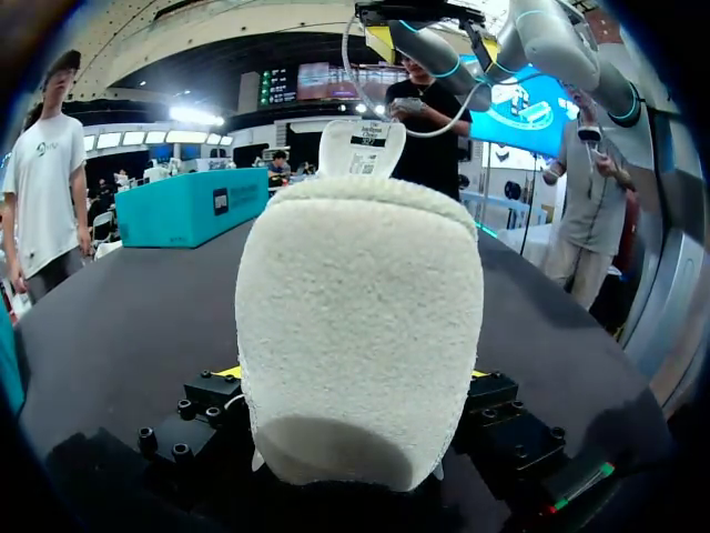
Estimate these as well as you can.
### From the camera, how far is pixel (264, 191)? Measure in m.
It's about 0.637 m away.

### What is the distance between the camera and pixel (316, 109)? Measure in m.
Around 4.518 m.

### In terms of depth, which comes first from the camera: pixel (382, 440) or pixel (543, 341)?
That would be pixel (382, 440).

